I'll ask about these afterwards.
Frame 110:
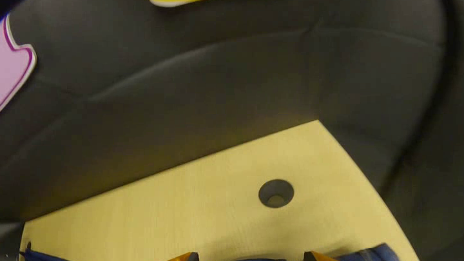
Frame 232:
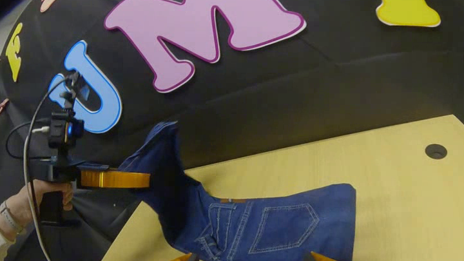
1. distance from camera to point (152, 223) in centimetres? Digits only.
56.8
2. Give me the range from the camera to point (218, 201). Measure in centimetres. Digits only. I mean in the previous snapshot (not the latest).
28.8
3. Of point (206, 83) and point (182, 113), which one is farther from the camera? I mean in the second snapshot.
point (182, 113)
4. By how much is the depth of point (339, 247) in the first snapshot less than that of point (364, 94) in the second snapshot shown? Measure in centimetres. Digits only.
18.6
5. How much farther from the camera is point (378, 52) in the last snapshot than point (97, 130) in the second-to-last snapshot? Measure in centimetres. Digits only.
5.1
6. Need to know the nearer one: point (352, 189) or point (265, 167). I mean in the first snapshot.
point (352, 189)
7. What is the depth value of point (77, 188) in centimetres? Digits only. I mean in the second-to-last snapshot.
31.8
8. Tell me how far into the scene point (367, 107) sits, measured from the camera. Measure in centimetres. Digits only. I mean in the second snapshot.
38.5
